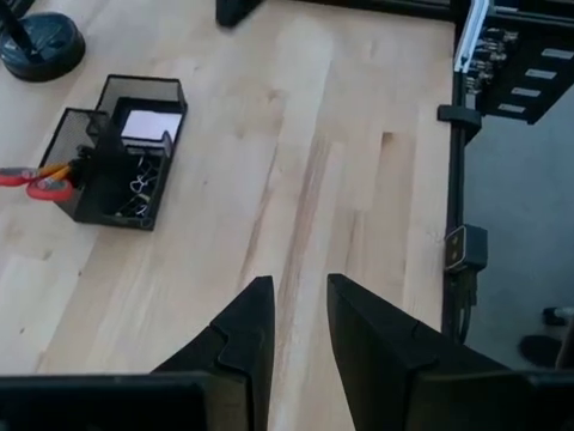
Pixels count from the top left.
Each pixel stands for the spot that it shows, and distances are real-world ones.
What distance is there between point (323, 183) and point (243, 56)? Use a full sentence. As the crow flies, point (323, 183) to point (243, 56) is 10.3 inches.
Could you estimate how far point (414, 219) is from the camera? Use a full sentence. The distance from the camera to point (414, 219) comes out to 19.5 inches.
Estimate the true distance between point (135, 132) and point (146, 143). Use a full sentence. The straight-line distance between point (135, 132) and point (146, 143) is 2.5 inches.
What is the depth value of point (146, 143)? Use a full sentence. The depth of point (146, 143) is 19.4 inches.
Let me know how far beyond point (312, 208) point (243, 56) sits along the viewing direction. Use a full sentence. From the viewpoint, point (243, 56) is farther than point (312, 208) by approximately 4.6 inches.
What is the direct line distance between point (312, 208) and point (352, 305)? Use a full sentence. The segment joining point (312, 208) and point (352, 305) has a length of 16.3 inches.
Say which is nearer to the lens: point (323, 183) or point (352, 305). Use a full sentence. Of point (323, 183) and point (352, 305), the one in front from the camera's view is point (352, 305).
